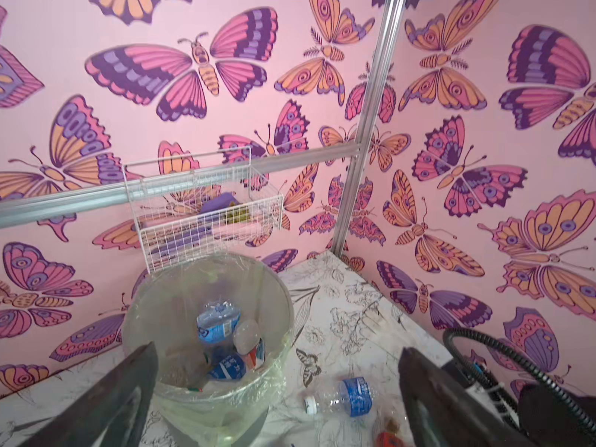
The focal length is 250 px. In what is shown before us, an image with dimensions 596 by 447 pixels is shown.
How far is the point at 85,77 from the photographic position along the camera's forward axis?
0.368 m

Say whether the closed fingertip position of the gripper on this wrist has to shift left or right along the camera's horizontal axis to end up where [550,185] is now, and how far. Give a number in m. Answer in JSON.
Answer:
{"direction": "right", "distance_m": 0.499}

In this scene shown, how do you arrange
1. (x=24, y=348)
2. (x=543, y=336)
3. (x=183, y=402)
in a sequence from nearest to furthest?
(x=183, y=402)
(x=24, y=348)
(x=543, y=336)

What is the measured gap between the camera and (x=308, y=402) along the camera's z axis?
1.766ft

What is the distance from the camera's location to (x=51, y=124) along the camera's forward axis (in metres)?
0.366

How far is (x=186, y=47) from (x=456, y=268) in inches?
31.56

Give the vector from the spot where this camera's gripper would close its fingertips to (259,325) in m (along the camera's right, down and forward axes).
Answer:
(-0.079, 0.156, 0.441)

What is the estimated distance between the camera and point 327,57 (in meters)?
0.630

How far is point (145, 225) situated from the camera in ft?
1.731

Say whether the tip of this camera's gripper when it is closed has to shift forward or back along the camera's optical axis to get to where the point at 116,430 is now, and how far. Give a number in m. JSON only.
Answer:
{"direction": "back", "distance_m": 0.024}

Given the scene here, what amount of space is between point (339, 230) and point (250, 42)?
67.8cm

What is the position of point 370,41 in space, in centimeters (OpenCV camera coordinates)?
(19.4, -46.1, 68.8)

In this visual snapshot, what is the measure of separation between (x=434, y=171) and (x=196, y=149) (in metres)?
0.606

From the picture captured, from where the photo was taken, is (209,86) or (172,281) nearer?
(172,281)

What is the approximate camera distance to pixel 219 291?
53.3 cm

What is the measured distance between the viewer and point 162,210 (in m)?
0.539

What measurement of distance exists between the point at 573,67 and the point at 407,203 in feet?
1.297

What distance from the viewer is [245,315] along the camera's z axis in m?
0.556

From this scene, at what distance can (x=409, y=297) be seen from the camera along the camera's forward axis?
0.859 m

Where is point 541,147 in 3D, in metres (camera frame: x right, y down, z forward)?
(0.473, -0.140, 0.526)

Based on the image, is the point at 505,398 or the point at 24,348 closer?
the point at 505,398

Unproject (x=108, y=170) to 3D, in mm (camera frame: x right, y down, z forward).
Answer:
(-358, -93, 443)

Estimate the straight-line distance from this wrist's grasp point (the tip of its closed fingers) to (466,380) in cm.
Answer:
37.5

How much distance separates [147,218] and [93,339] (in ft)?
1.070

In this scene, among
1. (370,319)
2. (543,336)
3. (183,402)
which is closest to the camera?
(183,402)

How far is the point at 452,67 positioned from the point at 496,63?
8.5cm

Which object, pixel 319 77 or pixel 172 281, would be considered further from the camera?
pixel 319 77
